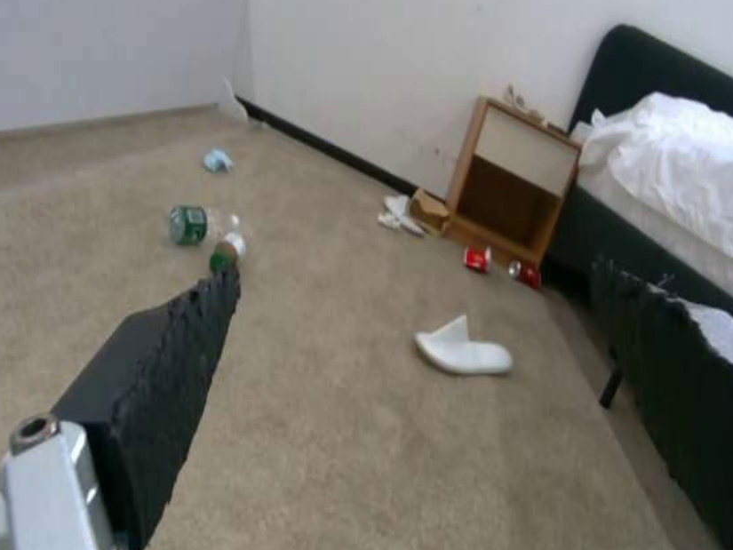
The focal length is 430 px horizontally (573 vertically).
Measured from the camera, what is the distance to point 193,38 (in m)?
1.61

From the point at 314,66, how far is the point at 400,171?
53.3 cm

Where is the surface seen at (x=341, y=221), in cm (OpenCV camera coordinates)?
(-7.9, -13.2, 143.0)

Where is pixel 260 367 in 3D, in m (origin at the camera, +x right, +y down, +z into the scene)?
(-0.176, 0.117, 0.730)

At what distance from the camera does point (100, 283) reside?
0.74 m

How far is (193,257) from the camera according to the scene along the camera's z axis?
0.91 meters

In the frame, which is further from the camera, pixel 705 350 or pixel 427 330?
pixel 427 330

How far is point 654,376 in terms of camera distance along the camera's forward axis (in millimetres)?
98

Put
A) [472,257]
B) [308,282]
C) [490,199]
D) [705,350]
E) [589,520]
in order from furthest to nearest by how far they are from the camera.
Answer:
[490,199]
[472,257]
[308,282]
[589,520]
[705,350]

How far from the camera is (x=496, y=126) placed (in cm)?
163.2

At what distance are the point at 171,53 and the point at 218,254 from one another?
35.21 inches

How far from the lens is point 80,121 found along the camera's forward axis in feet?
3.88

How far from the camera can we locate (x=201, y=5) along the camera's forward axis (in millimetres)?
1618

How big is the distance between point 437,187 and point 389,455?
147.7 cm

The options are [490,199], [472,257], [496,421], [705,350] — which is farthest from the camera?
[490,199]

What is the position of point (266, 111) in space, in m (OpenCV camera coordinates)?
(-0.471, -0.580, 2.060)

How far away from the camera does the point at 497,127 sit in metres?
1.63

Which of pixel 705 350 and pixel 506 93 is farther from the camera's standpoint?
pixel 506 93

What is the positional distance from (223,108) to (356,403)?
5.015 feet

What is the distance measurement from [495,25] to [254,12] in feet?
3.50

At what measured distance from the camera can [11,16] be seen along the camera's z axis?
0.93m

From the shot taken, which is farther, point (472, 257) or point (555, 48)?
point (555, 48)

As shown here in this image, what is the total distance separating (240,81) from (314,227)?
1031 mm
